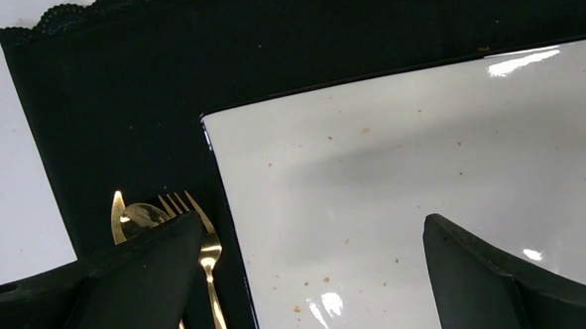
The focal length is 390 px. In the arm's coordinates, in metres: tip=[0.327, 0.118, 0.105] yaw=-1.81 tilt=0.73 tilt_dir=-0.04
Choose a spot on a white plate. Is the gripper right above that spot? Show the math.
White plate: at (397, 185)
Going straight down, the gripper lands at: (339, 186)
Error right in the image: about 0.033 m
Error up in the image: about 0.001 m
Image right, in the arm's axes = (cos(yaw), sin(yaw)) = (cos(-1.81), sin(-1.81)) = (-0.237, -0.972)
Image up, in the arm's axes = (-sin(yaw), cos(yaw)) = (0.972, -0.237)
Move = error right * image right + error up * image up = 0.033 * (-0.237, -0.972) + 0.001 * (0.972, -0.237) = (-0.007, -0.032) m
Goal = tip + move = (0.327, 0.118) + (-0.007, -0.032) = (0.320, 0.086) m
Distance to move = sqrt((-0.007)^2 + (-0.032)^2) = 0.033 m
Lined up (within 0.02 m)? 0.033 >= 0.02, so no
